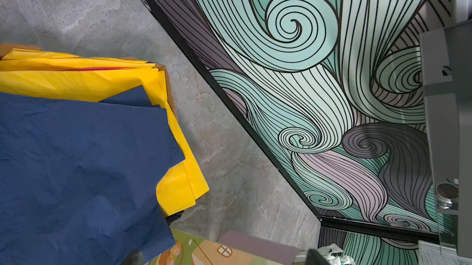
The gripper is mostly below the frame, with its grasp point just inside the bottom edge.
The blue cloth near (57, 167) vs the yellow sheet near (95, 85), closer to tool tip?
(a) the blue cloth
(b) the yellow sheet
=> a
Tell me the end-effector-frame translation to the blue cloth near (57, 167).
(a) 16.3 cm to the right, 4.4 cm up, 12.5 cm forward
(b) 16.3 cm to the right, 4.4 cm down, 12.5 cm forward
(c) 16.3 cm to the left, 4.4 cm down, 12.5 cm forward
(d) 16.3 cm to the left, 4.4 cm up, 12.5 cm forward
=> c
